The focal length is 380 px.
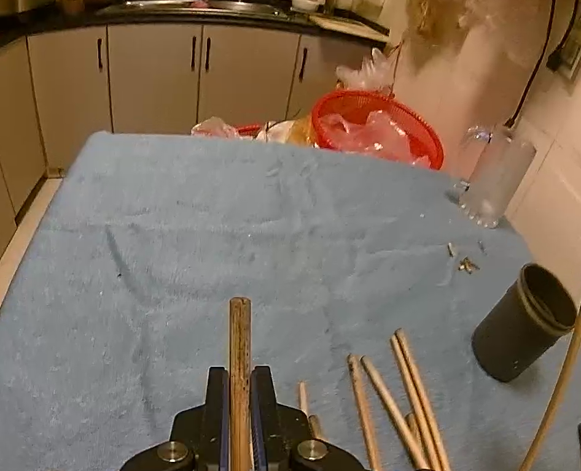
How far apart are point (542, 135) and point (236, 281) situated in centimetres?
68.3

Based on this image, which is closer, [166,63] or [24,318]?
[24,318]

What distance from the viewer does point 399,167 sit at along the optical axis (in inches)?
24.56

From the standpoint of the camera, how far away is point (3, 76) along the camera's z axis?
0.984 meters

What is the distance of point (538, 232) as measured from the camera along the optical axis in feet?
2.103

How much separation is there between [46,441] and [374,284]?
342mm

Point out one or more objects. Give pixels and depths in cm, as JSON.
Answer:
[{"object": "blue bench", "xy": [171, 241], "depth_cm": 37.7}]

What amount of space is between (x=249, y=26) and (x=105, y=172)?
1.080 meters

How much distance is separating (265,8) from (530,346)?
164.6cm

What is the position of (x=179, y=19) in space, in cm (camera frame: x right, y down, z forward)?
(-37.7, -82.5, 120.4)

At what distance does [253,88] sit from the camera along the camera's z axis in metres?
1.438

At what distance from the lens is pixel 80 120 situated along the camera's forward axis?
55.16 inches

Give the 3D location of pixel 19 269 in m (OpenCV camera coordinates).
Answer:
(-0.264, 0.027, 0.301)

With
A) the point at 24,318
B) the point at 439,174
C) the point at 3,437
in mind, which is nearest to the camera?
the point at 3,437

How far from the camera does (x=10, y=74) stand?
102.8 centimetres

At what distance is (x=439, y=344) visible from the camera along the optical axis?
353mm

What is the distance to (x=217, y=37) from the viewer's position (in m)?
1.275

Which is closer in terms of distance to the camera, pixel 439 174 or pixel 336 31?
pixel 439 174
